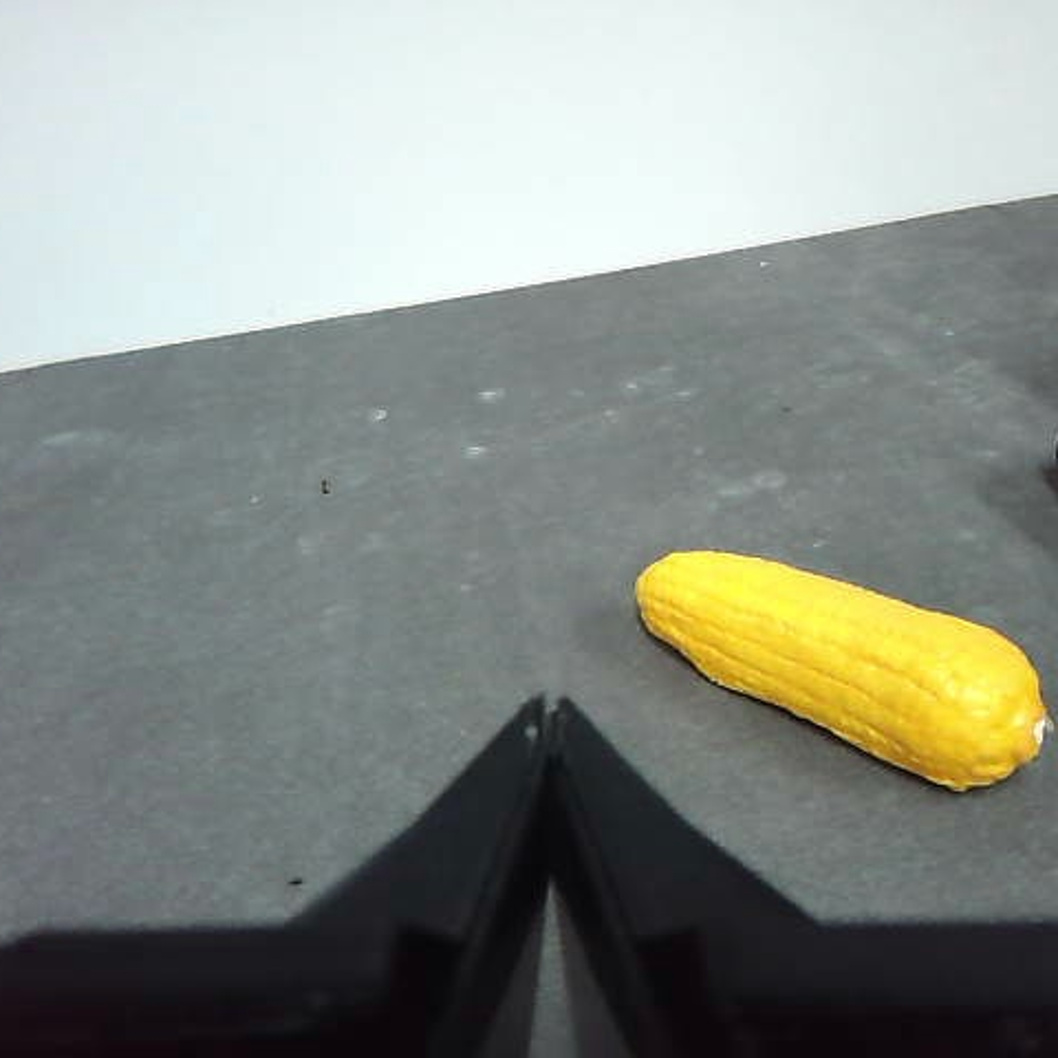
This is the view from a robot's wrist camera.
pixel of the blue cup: No blue cup visible
